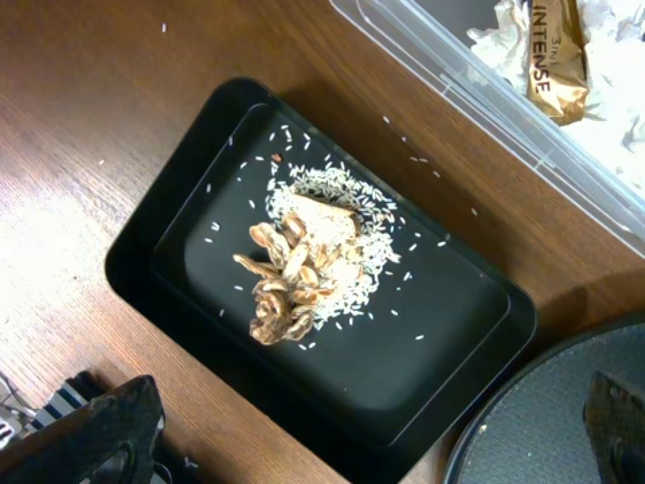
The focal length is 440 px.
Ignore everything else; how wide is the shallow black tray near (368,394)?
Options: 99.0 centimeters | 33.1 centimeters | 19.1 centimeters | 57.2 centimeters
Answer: 19.1 centimeters
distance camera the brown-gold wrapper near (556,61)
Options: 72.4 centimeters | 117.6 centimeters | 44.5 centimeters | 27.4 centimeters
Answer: 27.4 centimeters
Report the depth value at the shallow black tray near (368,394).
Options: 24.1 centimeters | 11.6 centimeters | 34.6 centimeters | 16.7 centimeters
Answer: 34.6 centimeters
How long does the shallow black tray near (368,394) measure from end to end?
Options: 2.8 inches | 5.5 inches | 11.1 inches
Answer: 11.1 inches
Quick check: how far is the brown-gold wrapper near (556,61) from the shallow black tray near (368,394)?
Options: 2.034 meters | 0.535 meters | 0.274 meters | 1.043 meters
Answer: 0.274 meters
